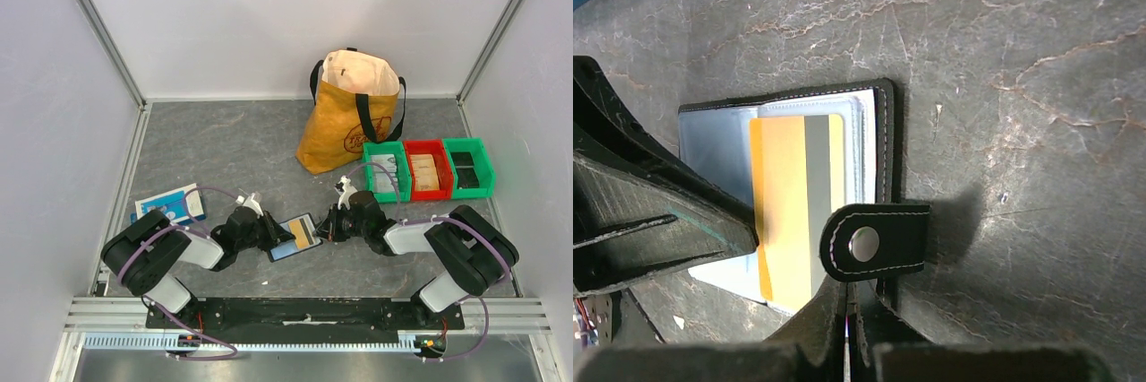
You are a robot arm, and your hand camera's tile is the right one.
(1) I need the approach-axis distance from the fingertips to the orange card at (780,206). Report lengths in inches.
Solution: 1.4 inches
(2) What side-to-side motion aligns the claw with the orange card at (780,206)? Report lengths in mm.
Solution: 29 millimeters to the left
